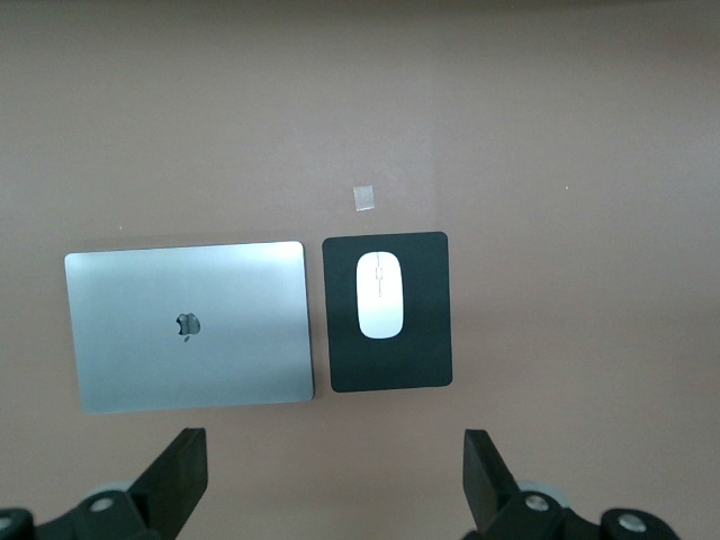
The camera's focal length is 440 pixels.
(1) If the robot finishes with the mouse and moves on to the silver laptop, is its sideways motion in the image to the right or left?
Solution: left
(2) Compared with the left side of the image, does the right side show less or more of the silver laptop?
Solution: less
(3) If a label said the silver laptop is longer than the mouse, would the label be inaccurate?
Solution: no
